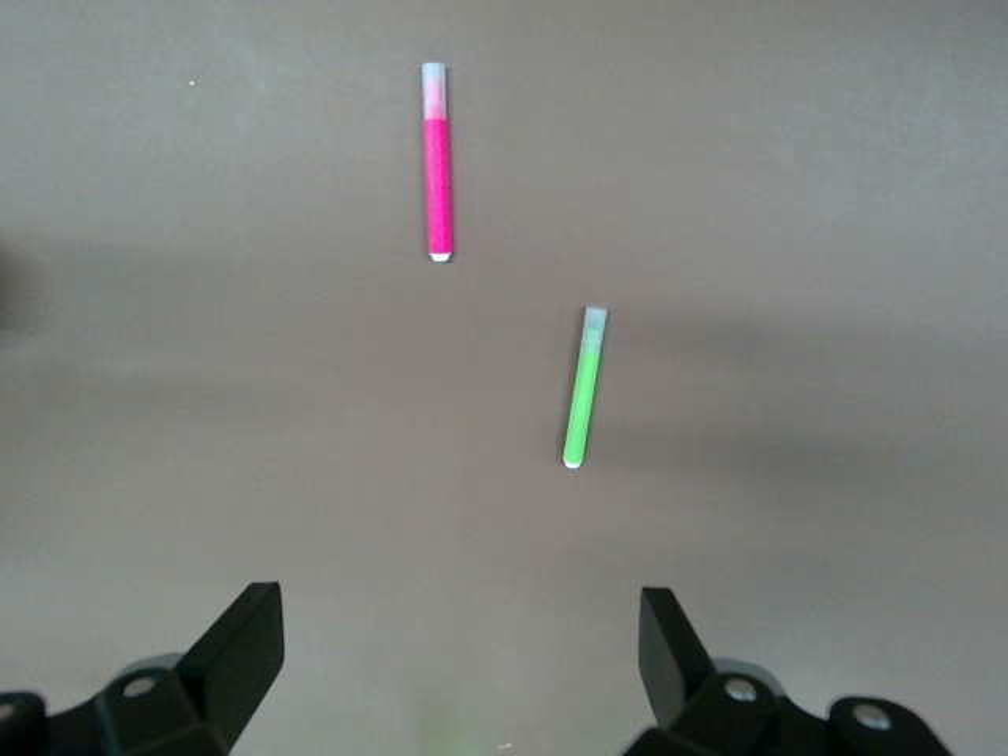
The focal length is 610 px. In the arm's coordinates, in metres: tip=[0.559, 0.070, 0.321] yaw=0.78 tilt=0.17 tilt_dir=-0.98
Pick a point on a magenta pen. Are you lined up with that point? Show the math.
Magenta pen: at (435, 90)
Spot straight below the gripper: (503, 339)
Gap right in the picture: about -0.043 m
Gap up in the picture: about 0.178 m
Picture right, in the arm's axes = (cos(yaw), sin(yaw)) = (cos(0.78), sin(0.78)) = (0.711, 0.703)
Picture up, in the arm's axes = (-sin(yaw), cos(yaw)) = (-0.703, 0.711)
Move = gap right * picture right + gap up * picture up = -0.043 * (0.711, 0.703) + 0.178 * (-0.703, 0.711) = (-0.156, 0.096) m
Target = tip + move = (0.559, 0.070) + (-0.156, 0.096) = (0.403, 0.166) m
Length of the move = sqrt((-0.156)^2 + 0.096^2) = 0.183 m
Lined up (within 0.02 m)? 0.183 >= 0.02, so no
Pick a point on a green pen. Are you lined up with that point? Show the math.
Green pen: at (592, 331)
Spot straight below the gripper: (503, 339)
Gap right in the picture: about 0.069 m
Gap up in the picture: about 0.008 m
Picture right, in the arm's axes = (cos(yaw), sin(yaw)) = (cos(0.78), sin(0.78)) = (0.711, 0.703)
Picture up, in the arm's axes = (-sin(yaw), cos(yaw)) = (-0.703, 0.711)
Move = gap right * picture right + gap up * picture up = 0.069 * (0.711, 0.703) + 0.008 * (-0.703, 0.711) = (0.043, 0.054) m
Target = tip + move = (0.559, 0.070) + (0.043, 0.054) = (0.602, 0.124) m
Length of the move = sqrt(0.043^2 + 0.054^2) = 0.069 m
Lined up (within 0.02 m)? 0.069 >= 0.02, so no
